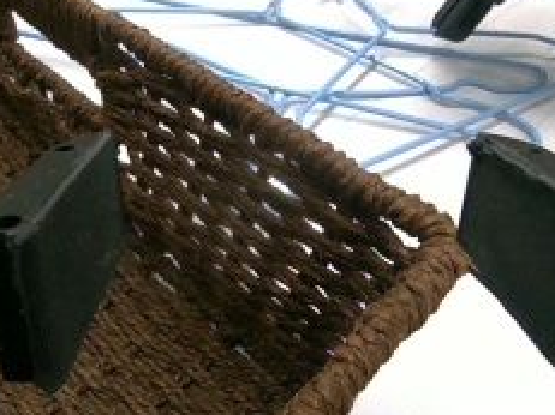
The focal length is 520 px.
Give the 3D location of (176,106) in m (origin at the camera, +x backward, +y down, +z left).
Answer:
(-0.182, -0.035, 0.035)

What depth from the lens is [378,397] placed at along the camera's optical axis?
0.222 m

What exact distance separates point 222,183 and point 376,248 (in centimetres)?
6.0

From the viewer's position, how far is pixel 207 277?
0.216m

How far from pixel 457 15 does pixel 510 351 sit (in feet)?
0.843

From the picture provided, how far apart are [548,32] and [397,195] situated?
1.387 ft

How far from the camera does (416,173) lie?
0.321 m

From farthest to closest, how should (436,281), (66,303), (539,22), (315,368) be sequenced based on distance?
(539,22)
(315,368)
(436,281)
(66,303)

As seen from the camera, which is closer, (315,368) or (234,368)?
(315,368)

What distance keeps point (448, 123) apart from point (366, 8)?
15.5 centimetres

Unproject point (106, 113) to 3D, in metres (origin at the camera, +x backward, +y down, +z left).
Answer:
(-0.213, -0.039, 0.071)

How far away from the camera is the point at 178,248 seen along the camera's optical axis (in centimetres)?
21.7

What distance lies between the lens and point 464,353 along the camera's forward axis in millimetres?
243

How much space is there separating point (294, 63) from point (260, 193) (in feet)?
0.784

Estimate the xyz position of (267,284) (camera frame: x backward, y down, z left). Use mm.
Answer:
(-187, 28, 4)

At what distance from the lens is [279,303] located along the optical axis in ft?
0.616

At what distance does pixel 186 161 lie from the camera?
18.9 centimetres

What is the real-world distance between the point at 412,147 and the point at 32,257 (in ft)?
0.961

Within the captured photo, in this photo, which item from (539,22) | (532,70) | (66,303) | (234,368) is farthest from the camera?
(539,22)

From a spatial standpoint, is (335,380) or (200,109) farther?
(200,109)

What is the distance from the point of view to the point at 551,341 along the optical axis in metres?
0.088

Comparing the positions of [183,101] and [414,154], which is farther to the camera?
[414,154]

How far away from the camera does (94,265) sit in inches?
3.81
